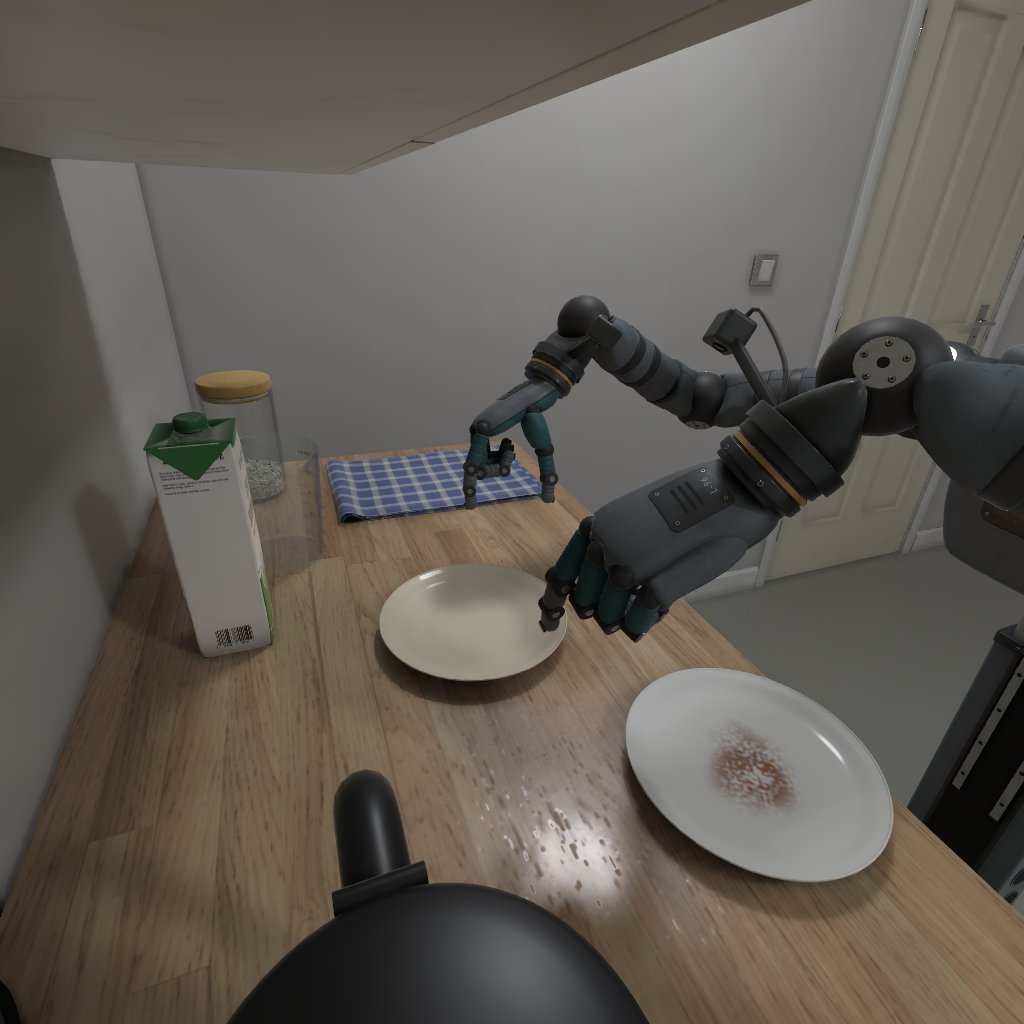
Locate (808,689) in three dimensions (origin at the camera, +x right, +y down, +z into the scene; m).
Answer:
(0.947, 0.567, 1.825)

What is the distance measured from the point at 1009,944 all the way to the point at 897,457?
2.378m

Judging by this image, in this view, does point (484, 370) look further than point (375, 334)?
Yes

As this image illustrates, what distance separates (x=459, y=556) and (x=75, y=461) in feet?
1.407

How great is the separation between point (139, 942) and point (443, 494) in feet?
2.104

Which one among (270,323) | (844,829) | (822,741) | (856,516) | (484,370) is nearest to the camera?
(844,829)

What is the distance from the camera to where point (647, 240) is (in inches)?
60.00

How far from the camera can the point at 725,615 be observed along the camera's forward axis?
84.91 inches

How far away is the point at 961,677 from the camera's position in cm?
189.8

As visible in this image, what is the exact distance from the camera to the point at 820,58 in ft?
4.840

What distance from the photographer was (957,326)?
210.7cm

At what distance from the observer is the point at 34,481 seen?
0.494 meters

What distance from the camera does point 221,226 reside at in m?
1.179

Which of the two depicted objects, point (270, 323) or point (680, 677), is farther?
point (270, 323)

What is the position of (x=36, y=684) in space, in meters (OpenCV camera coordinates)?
(-0.372, 0.135, 0.448)

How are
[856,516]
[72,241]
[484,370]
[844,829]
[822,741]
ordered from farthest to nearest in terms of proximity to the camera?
[856,516] → [484,370] → [72,241] → [822,741] → [844,829]

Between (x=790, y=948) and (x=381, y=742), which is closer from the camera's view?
(x=790, y=948)

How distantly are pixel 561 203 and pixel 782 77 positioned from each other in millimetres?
674

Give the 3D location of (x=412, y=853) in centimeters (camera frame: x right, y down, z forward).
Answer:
(-7.0, 23.9, 40.1)

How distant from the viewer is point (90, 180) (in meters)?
0.786

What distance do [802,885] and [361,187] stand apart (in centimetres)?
138.1

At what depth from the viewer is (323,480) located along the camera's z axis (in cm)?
94.8

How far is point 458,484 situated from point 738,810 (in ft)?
2.079
